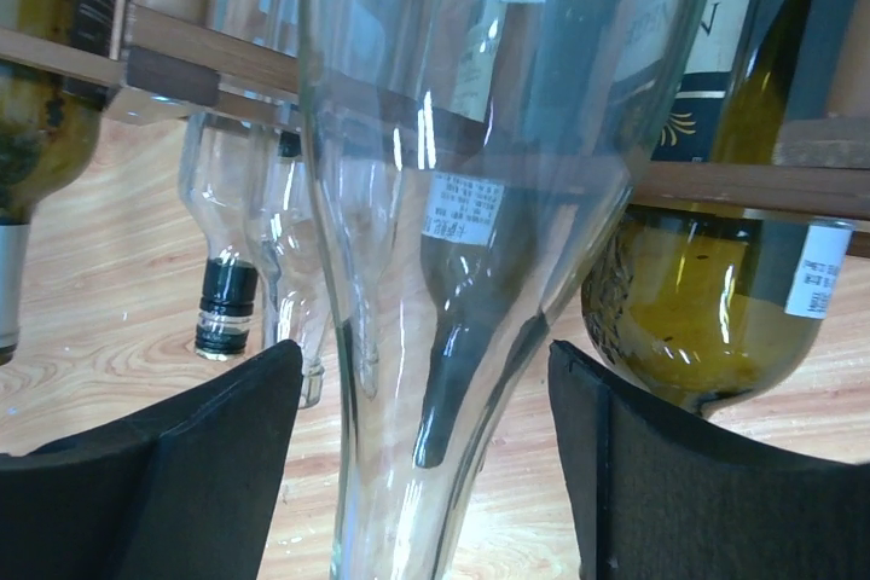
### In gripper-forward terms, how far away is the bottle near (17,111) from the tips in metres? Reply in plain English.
In the pointing direction, the distance still to close between the jaws and the bottle near (17,111) is 0.108 metres.

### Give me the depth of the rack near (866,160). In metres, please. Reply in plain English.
From the look of it, the rack near (866,160) is 0.089 metres from the camera.

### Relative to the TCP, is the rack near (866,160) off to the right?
yes

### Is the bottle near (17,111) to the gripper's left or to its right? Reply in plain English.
Compared with the jaws, the bottle near (17,111) is off to the left.

